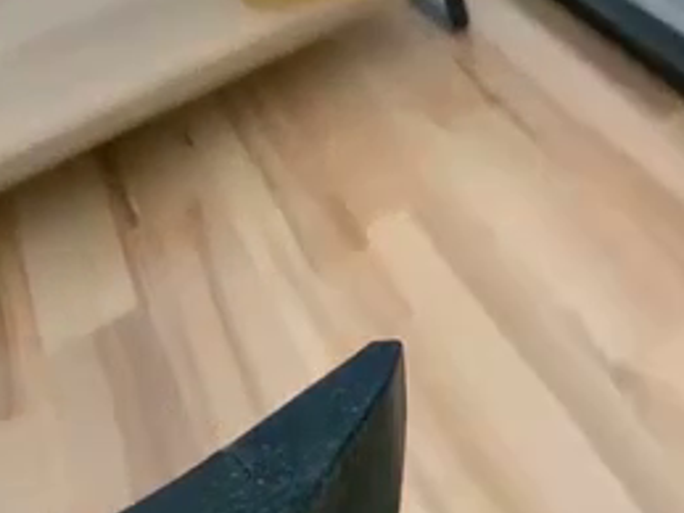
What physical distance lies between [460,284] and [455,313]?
0.015 metres

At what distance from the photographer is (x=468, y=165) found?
15.12 inches

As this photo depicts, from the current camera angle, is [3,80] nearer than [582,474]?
No

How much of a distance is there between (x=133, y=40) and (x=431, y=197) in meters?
0.177

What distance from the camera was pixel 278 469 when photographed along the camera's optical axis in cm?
7.3

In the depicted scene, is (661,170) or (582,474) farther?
(661,170)

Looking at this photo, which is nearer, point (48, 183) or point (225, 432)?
point (225, 432)

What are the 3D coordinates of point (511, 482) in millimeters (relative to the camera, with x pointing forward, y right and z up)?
(277, 55, -73)

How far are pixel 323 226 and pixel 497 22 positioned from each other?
16.1 centimetres

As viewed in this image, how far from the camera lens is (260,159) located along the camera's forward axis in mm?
430

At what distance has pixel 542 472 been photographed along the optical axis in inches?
10.83

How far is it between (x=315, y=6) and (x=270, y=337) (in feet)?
0.562

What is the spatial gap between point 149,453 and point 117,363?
0.049m

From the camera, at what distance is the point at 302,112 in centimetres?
44.8

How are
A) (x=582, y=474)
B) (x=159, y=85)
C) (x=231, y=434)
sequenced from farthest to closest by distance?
(x=159, y=85)
(x=231, y=434)
(x=582, y=474)

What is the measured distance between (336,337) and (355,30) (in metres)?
0.218

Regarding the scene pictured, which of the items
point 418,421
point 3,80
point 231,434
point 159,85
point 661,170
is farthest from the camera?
point 3,80

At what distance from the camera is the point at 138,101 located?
1.357 ft

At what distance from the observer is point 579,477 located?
0.885ft

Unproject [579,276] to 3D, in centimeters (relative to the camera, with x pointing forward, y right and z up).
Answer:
(32.4, 9.2, -0.8)

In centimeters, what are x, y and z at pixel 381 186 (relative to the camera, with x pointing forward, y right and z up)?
(39.3, 1.9, 3.2)

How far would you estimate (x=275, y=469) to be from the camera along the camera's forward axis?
73 mm

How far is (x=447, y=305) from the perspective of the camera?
334 millimetres
